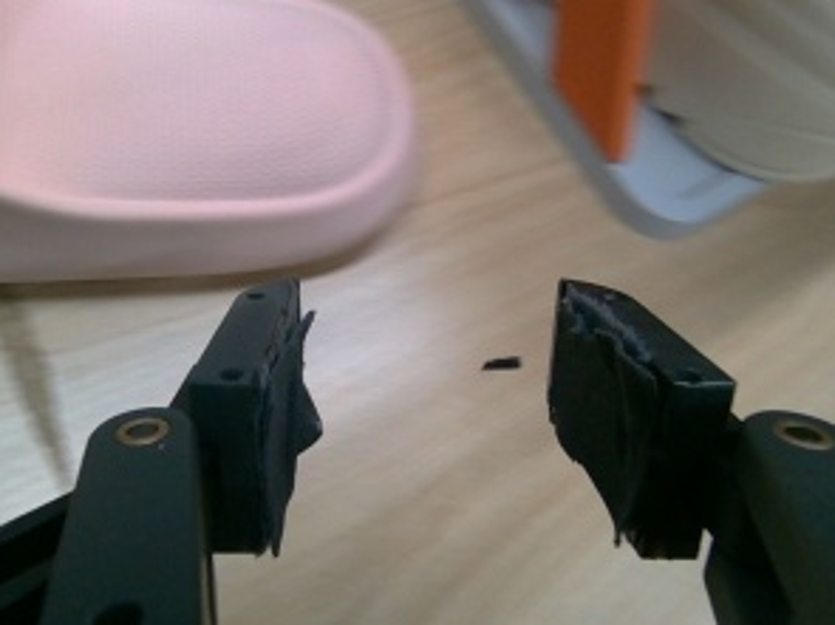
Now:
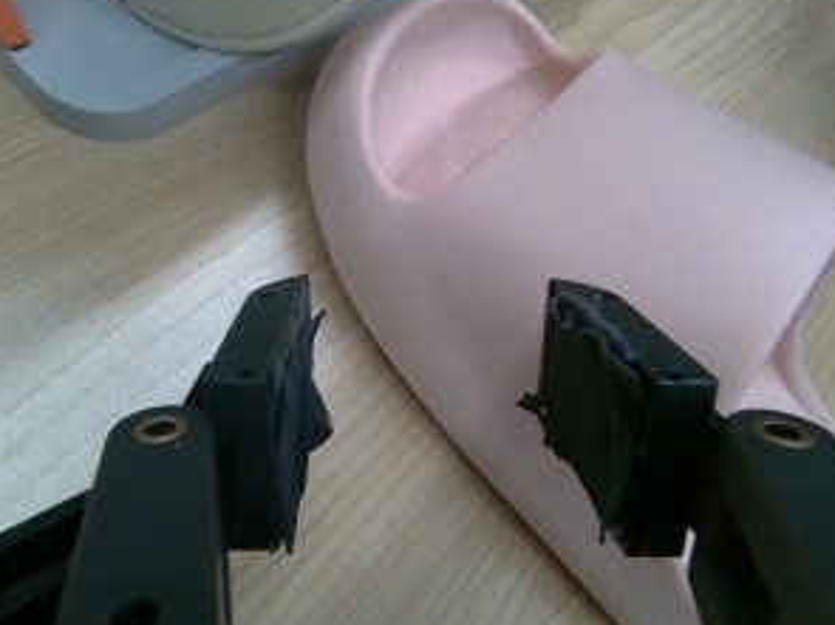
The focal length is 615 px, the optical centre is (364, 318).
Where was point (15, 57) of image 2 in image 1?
[613, 169]
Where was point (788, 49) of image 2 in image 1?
out of view
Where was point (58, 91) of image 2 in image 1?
[642, 200]
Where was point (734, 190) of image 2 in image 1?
out of view
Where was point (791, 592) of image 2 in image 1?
on the gripper
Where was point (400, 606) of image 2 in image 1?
out of view
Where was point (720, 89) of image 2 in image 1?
out of view
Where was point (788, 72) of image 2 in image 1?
out of view
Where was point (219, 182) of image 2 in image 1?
[732, 284]
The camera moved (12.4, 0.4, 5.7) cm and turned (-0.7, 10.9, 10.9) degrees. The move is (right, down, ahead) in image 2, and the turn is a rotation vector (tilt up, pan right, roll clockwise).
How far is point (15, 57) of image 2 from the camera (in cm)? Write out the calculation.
Same point in image 1: (613, 169)
Lens distortion: small
With the camera's turn undone = (613, 169) rotated by (0.7, -10.9, -10.9) degrees = (455, 137)
Parallax in x = 455 - 15 = 440 px
Pixels from centre = 455 - 364 = 91 px
Depth = (focal length * move right - pixels from centre * move ahead) / parallax = (615 * 12.4 - 91 * 5.7) / 440 = (7626 - 518.7) / 440 = 7107.3 / 440 = 16.2 cm
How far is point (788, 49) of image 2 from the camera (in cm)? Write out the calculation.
Same point in image 1: out of view, so can't triangulate
Depth by eye ~ 30.8 cm
